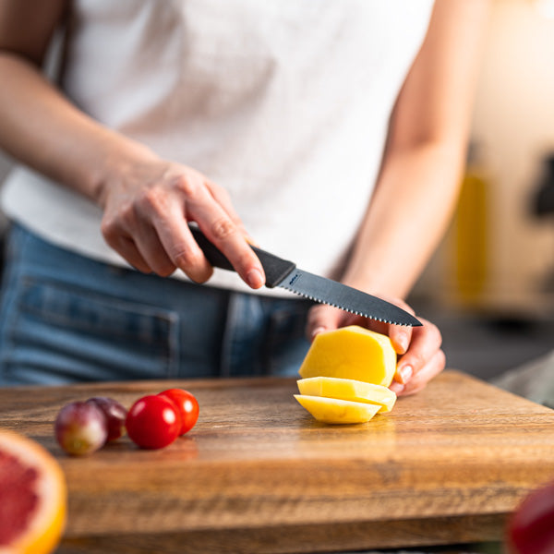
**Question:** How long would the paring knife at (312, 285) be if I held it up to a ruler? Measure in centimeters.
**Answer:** 19.0 centimetres

